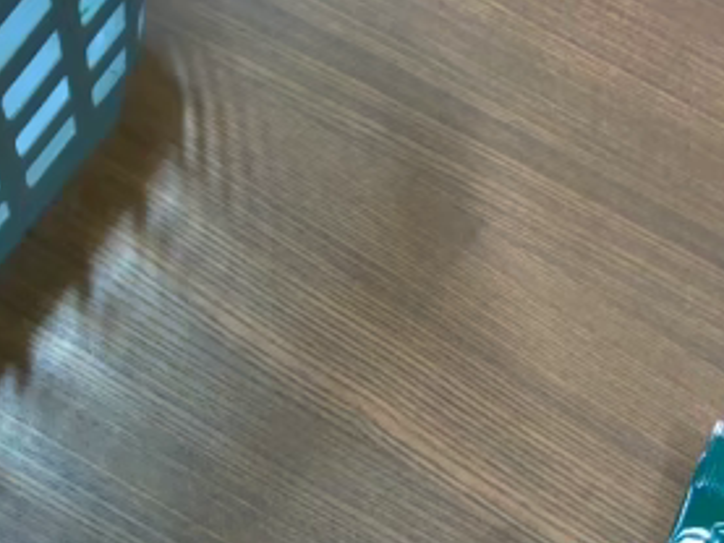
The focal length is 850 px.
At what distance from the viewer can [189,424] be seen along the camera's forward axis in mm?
301

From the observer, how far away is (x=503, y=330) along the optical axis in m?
0.33

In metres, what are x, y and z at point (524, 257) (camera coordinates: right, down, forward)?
(0.065, -0.005, 0.342)

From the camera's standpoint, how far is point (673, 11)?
40.0 cm

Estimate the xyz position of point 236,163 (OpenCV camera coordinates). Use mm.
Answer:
(-50, -43, 342)

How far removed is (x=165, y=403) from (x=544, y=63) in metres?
0.22

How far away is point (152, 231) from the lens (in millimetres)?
327

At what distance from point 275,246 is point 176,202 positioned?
0.04 m

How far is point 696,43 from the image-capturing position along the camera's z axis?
39.5 cm

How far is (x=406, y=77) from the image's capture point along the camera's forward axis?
1.207 feet

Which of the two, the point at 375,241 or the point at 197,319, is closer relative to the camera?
the point at 197,319

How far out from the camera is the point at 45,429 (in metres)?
0.29

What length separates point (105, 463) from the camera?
292mm

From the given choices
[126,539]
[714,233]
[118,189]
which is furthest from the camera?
[714,233]

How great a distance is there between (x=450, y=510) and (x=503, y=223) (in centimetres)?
11.8

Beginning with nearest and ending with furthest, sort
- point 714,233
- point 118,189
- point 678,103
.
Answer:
point 118,189 → point 714,233 → point 678,103

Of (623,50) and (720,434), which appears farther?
(623,50)

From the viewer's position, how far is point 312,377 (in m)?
0.31

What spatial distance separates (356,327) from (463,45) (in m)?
0.14

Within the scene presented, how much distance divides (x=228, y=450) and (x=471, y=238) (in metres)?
0.13

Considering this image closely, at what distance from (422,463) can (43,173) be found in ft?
0.54

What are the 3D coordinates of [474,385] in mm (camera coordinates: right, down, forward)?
(42, 43, 319)

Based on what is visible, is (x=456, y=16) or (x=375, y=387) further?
(x=456, y=16)
